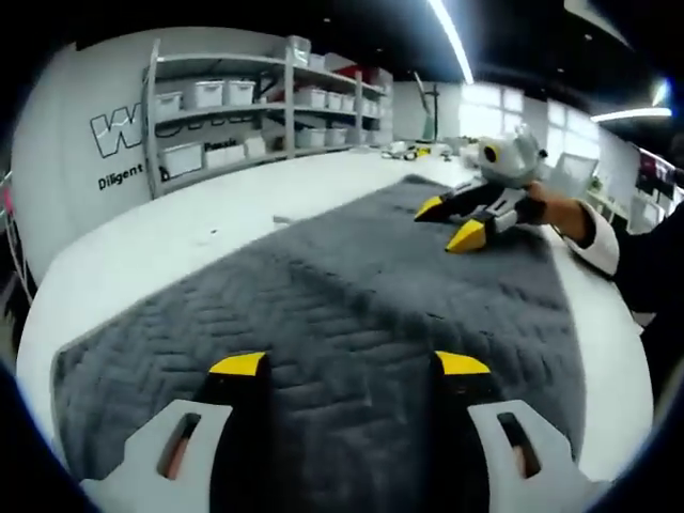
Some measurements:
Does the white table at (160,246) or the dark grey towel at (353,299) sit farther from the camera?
The white table.

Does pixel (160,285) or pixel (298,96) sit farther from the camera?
Pixel (298,96).

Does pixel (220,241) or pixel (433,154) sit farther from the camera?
Pixel (433,154).

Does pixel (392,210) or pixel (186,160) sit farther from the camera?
Pixel (186,160).

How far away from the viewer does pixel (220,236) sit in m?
About 0.277 m.

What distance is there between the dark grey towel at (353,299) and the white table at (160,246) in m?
About 0.298 m.

